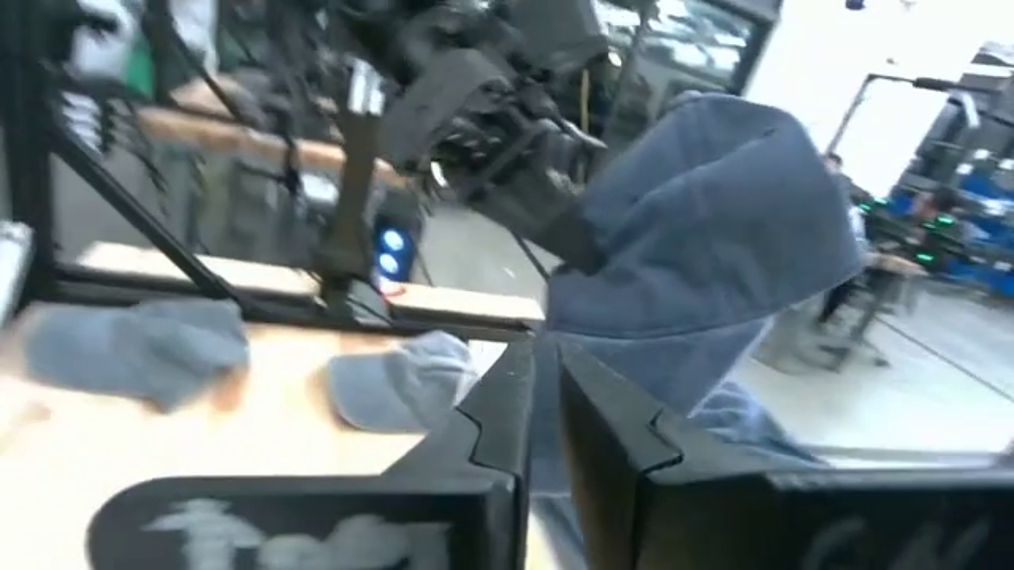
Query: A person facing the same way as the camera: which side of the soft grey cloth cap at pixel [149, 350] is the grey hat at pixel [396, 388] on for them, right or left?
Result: Right.
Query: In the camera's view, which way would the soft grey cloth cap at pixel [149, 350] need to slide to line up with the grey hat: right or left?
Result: Right.
